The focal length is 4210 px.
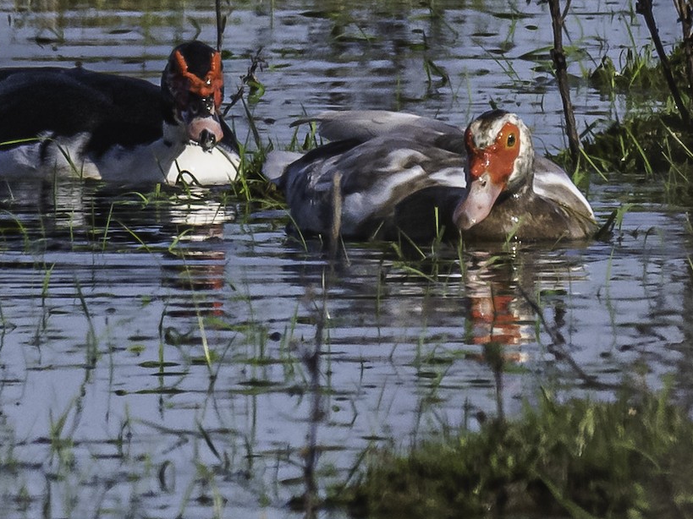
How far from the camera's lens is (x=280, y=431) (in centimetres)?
1081

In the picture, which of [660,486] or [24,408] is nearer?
[660,486]

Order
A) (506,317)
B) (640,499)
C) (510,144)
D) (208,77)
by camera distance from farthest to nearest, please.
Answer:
1. (208,77)
2. (510,144)
3. (506,317)
4. (640,499)

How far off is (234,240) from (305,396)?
17.6 feet

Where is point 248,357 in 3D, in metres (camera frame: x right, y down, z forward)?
(-0.29, 0.29, 12.39)

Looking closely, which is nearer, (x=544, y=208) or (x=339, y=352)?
(x=339, y=352)

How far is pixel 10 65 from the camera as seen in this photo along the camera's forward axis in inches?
1013

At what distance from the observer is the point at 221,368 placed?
12149mm

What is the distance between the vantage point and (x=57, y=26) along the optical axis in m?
28.1

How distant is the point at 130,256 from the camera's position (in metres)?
16.0

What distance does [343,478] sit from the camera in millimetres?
9948

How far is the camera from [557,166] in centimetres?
1799

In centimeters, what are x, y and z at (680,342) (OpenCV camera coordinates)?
(101, 25, 1266)

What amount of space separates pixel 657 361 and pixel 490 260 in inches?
151

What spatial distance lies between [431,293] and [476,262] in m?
1.49

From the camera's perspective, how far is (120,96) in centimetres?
2155

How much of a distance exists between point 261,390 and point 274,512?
2065mm

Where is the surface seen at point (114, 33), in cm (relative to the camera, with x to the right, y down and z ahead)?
(-152, -148, 2756)

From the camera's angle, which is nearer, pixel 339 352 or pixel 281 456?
pixel 281 456

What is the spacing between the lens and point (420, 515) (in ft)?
31.3

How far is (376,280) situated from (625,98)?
7.90 metres

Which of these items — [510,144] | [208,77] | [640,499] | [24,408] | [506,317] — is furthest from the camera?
[208,77]

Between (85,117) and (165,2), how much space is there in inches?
354
